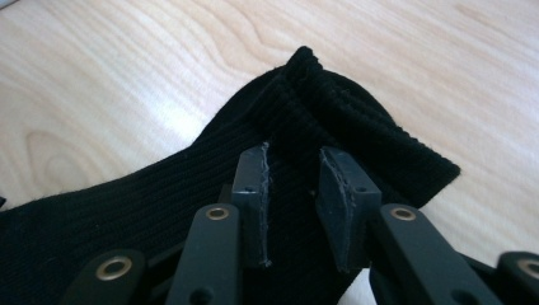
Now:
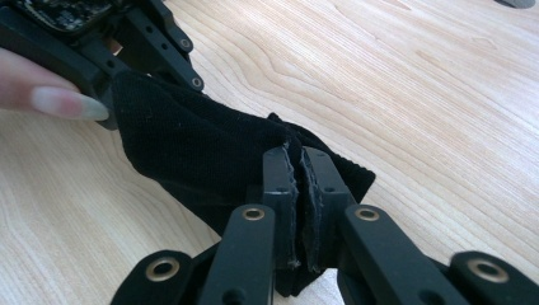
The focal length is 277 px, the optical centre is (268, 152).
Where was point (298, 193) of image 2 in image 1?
on the gripper
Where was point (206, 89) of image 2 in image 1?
[167, 76]
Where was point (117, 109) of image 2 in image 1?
moved
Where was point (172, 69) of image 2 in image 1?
moved
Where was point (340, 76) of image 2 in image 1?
[352, 46]
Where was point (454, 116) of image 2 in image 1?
[518, 95]
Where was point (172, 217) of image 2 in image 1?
hidden
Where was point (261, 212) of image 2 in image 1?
on the gripper
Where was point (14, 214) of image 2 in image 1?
out of view
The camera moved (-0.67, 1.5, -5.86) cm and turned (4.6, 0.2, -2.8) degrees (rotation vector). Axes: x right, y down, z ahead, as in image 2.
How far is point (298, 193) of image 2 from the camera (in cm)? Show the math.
Same point in image 1: it moves with the camera, so can't triangulate
Estimated depth ≈ 8.7 cm
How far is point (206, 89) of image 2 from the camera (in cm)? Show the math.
Same point in image 1: (167, 76)
Lens distortion: small
With the camera's turn undone = (167, 76) rotated by (-4.6, -0.2, 2.8) degrees = (171, 95)
Disparity in x = 171 - 206 = -35 px
Pixels from centre = 171 - 268 = -97 px
Depth = (focal length × move right - pixels from centre × move ahead) / disparity = (277 × (-0.67) - (-97) × (-5.86)) / (-35) = (-185.59 - 568.42) / (-35) = -754.01 / (-35) = 21.5 cm
